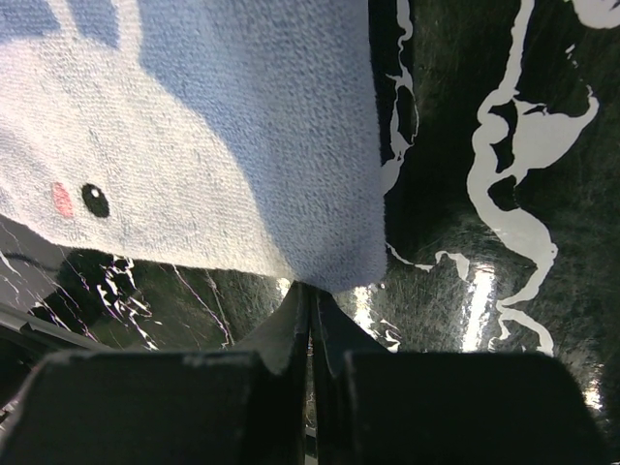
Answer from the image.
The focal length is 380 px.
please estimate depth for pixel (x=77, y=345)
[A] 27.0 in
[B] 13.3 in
[B] 13.3 in
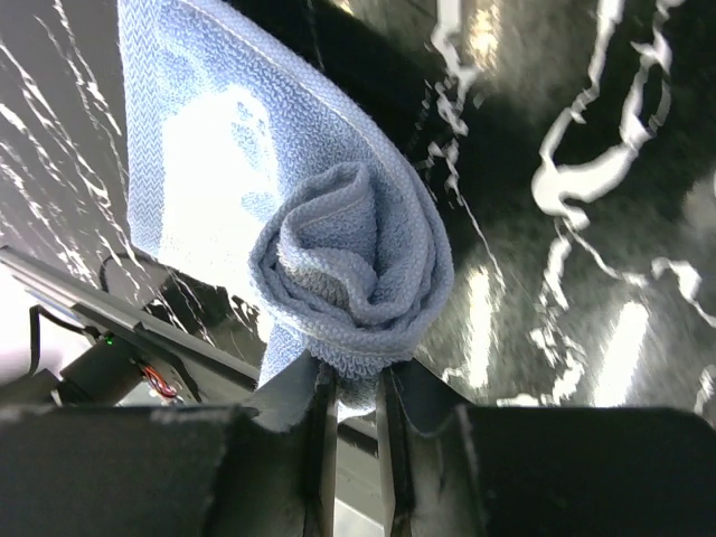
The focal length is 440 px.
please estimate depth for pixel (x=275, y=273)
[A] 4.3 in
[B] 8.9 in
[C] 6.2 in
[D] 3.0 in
[A] 4.3 in
